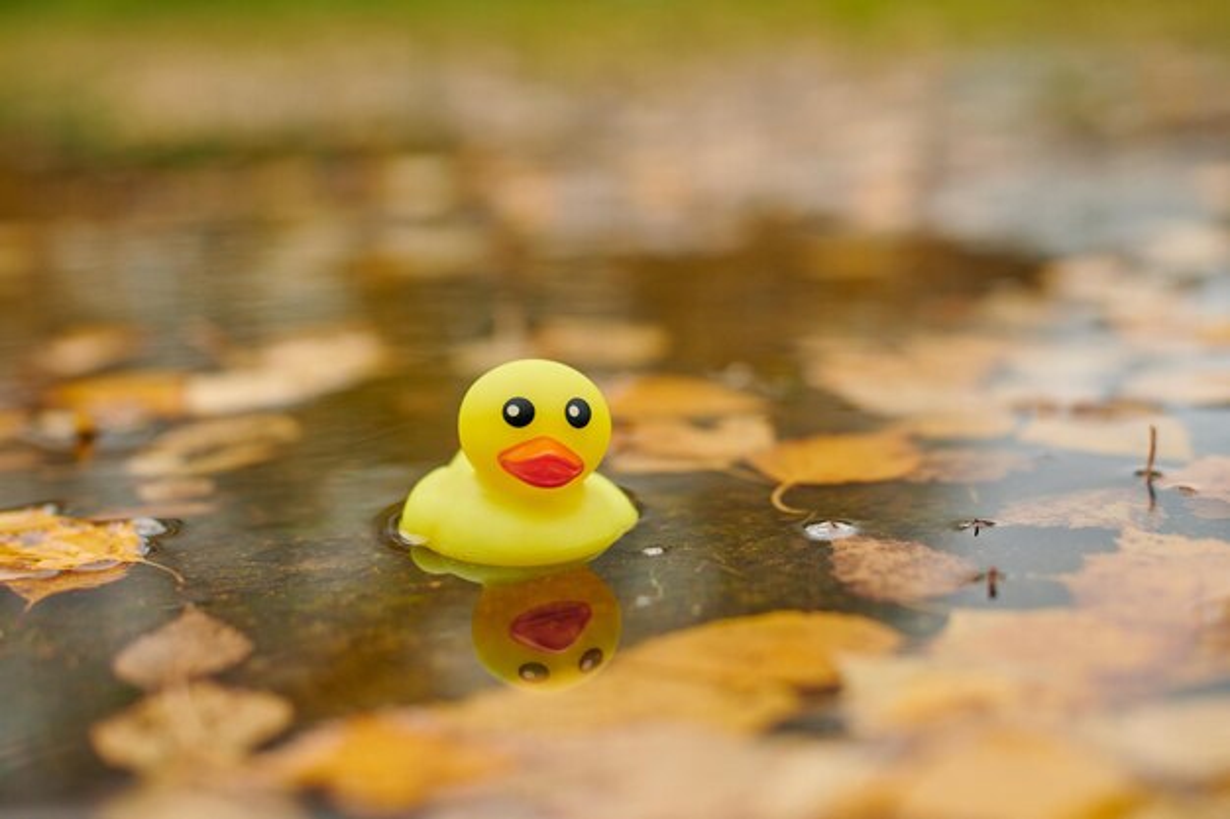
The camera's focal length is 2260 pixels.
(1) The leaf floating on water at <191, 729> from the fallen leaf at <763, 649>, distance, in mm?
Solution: 110 mm.
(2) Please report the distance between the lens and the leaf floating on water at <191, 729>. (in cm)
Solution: 42.0 cm.
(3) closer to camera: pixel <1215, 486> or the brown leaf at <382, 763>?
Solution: The brown leaf at <382, 763>.
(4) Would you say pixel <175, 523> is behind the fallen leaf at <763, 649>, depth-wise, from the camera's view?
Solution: Yep.
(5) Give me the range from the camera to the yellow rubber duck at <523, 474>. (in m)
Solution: 0.484 m.
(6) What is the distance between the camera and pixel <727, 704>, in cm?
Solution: 41.8 cm.
